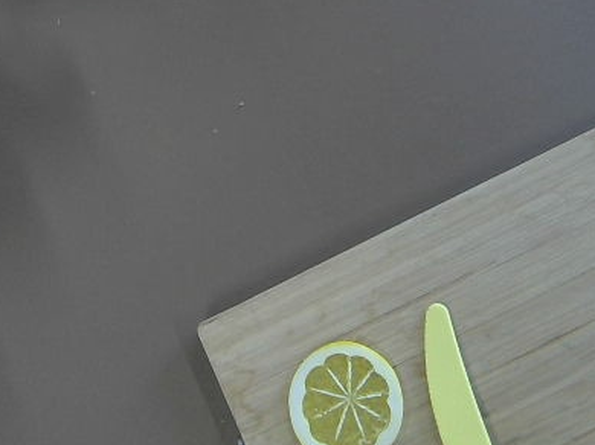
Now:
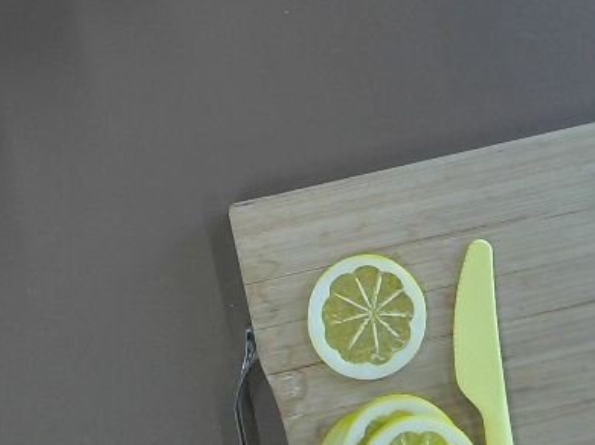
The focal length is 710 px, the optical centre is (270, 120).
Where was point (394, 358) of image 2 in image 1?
[380, 439]
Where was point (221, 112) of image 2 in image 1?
[175, 237]
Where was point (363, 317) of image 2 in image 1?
[343, 405]
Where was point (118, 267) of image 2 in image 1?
[109, 406]
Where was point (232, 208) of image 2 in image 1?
[200, 327]
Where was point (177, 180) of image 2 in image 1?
[147, 311]
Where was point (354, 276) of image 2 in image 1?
[325, 367]
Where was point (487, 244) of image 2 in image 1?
[442, 307]
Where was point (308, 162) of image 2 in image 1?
[264, 265]
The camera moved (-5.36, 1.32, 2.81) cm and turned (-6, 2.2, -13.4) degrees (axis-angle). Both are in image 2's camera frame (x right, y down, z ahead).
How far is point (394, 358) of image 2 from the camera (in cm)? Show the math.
Match in image 1: (380, 439)
Lens distortion: small
Corrected for the turn = (380, 439) rotated by (6, -2.2, 13.4) degrees = (284, 366)
Disparity in x = 284 - 394 = -110 px
Pixels from centre = 284 - 270 = 14 px
Depth = (focal length * move right - pixels from centre * move ahead) / disparity = (710 * (-5.36) - 14 * 2.81) / (-110) = (-3805.6 - 39.34) / (-110) = -3844.94 / (-110) = 35.0 cm
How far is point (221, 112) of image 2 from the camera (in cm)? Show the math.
Match in image 1: (175, 237)
Lens distortion: small
Corrected for the turn = (175, 237) rotated by (6, -2.2, 13.4) degrees = (133, 135)
Disparity in x = 133 - 221 = -88 px
Pixels from centre = 133 - 270 = -137 px
Depth = (focal length * move right - pixels from centre * move ahead) / disparity = (710 * (-5.36) - (-137) * 2.81) / (-88) = (-3805.6 - (-384.97)) / (-88) = -3420.63 / (-88) = 38.9 cm
